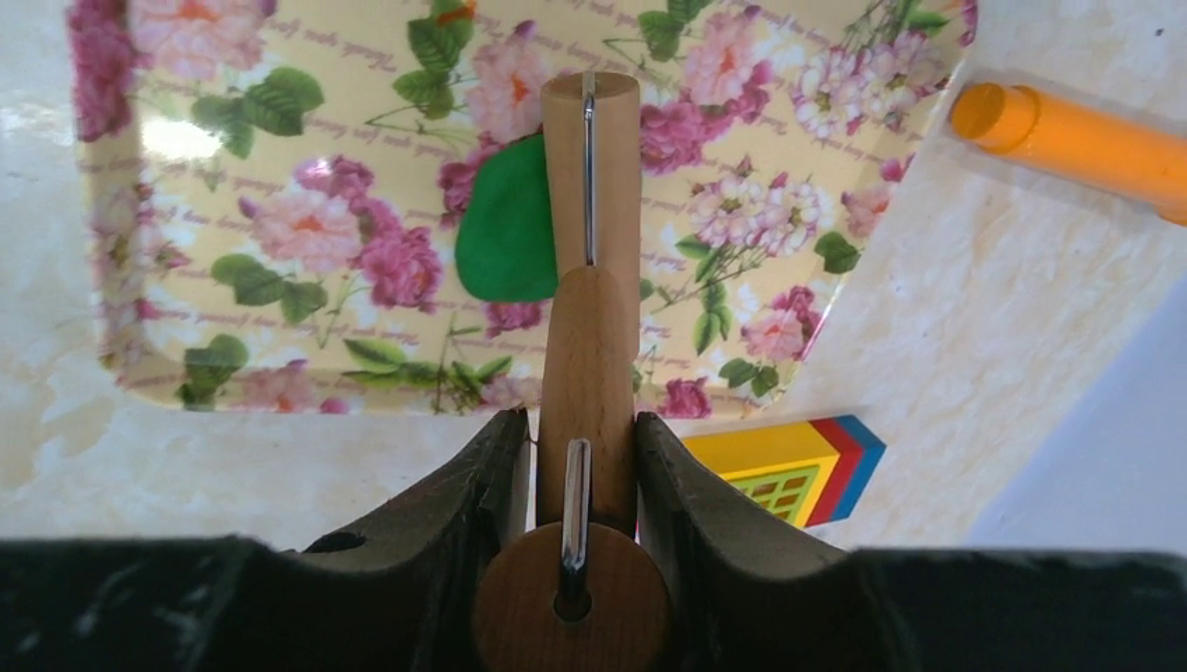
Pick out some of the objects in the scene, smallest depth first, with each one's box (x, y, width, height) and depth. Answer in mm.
- floral tray: [69, 0, 908, 417], 195 mm
- green play dough: [455, 134, 104, 168], 227 mm
- orange plastic tube: [950, 83, 237, 142], 269 mm
- yellow box: [684, 423, 156, 103], 340 mm

